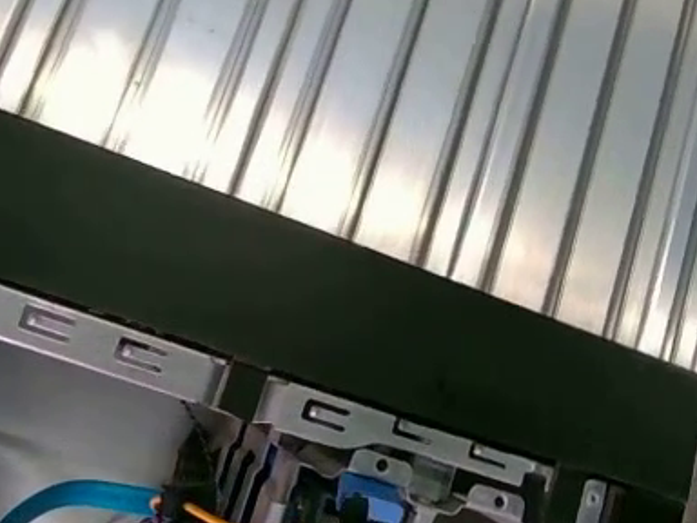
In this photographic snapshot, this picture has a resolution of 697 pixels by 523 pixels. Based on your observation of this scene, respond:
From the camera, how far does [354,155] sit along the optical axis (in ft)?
1.20

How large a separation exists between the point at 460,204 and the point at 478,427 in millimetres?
213

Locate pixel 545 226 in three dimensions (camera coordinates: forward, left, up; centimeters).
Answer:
(39.6, -10.7, 1.9)

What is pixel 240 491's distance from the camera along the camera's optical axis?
239mm

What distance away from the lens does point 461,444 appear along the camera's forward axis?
185 millimetres

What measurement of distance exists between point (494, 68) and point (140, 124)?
19.2 cm

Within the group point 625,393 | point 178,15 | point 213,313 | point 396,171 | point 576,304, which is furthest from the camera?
point 576,304

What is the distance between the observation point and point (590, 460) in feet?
0.63

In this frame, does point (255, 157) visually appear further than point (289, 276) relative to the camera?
Yes

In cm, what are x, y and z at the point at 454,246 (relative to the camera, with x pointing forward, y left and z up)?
(37.8, -5.5, 0.8)

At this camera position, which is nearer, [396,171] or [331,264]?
[331,264]

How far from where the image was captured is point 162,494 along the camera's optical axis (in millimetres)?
176

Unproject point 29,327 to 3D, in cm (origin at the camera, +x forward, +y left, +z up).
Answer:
(15.7, 7.1, -1.5)

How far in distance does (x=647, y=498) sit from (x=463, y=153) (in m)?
0.23

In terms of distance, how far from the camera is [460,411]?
0.595 ft

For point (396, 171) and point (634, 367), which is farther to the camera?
point (396, 171)

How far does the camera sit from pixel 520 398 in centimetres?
18.7

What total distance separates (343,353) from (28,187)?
0.268 ft

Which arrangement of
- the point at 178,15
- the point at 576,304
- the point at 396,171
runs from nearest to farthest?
the point at 178,15 → the point at 396,171 → the point at 576,304

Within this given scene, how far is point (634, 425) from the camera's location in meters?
0.20

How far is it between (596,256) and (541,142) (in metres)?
0.07

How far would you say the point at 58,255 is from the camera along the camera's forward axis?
0.16m

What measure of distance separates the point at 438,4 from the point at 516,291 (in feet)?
0.52
